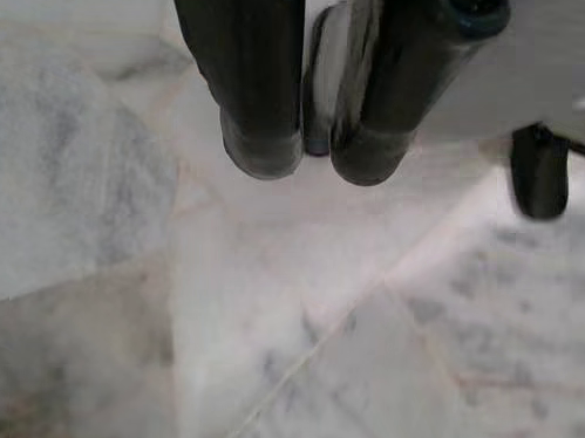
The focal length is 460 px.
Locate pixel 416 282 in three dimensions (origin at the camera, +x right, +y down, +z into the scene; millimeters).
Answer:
(166, 85, 616)

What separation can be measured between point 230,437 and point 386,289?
0.918 feet

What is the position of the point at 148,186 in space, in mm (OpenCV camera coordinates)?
(-183, -42, 598)

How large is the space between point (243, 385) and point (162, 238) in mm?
218

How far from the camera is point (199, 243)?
1.983 feet

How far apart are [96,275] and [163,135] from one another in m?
0.198

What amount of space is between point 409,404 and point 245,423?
218 mm

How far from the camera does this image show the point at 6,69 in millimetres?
586

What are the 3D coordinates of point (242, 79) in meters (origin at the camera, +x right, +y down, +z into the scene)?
(-0.007, -0.019, 0.063)

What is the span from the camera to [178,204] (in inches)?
23.65

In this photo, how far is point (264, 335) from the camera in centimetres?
61.5

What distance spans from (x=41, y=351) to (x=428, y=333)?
0.499 meters

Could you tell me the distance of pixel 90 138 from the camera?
0.593 metres

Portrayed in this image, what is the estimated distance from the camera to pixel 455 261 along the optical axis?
615mm

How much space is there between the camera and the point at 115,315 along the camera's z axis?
1.992ft

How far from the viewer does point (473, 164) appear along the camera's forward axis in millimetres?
607

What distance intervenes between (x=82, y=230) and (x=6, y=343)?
0.171m

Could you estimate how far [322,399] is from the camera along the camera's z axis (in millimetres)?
623
